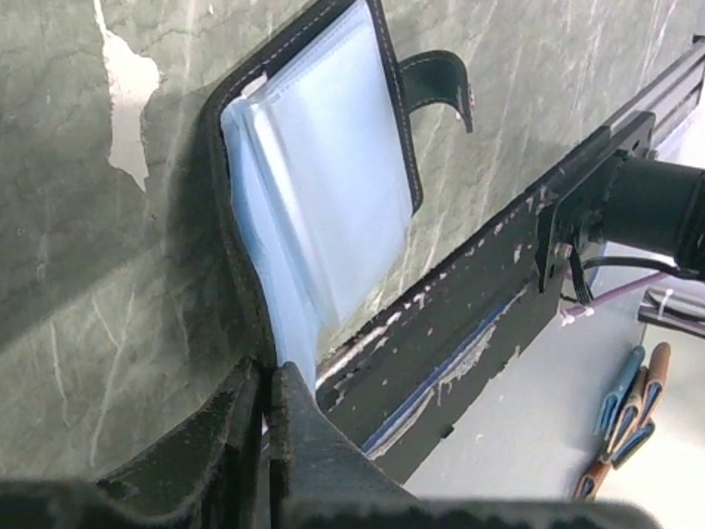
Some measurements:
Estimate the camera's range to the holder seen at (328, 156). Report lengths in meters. 0.210m
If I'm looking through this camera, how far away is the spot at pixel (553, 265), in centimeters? 44.4cm
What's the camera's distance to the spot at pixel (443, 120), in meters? 0.288m
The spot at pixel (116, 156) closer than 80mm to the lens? No
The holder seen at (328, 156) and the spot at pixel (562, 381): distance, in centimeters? 45.4cm
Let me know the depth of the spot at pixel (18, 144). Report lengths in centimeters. 13.7cm
